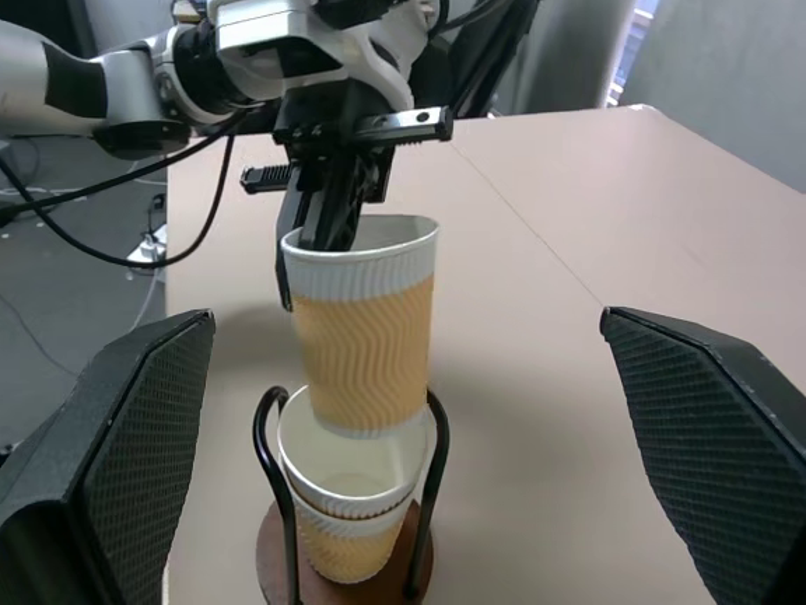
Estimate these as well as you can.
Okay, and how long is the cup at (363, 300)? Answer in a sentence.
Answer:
In the real world, the longest dimension of the cup at (363, 300) is about 10.0 centimeters.
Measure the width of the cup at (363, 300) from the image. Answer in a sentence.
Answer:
A gripper closing on the cup at (363, 300) needs an opening of about 5.5 centimeters.
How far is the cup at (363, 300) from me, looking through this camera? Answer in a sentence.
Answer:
The cup at (363, 300) sits 20.7 centimeters from the camera.
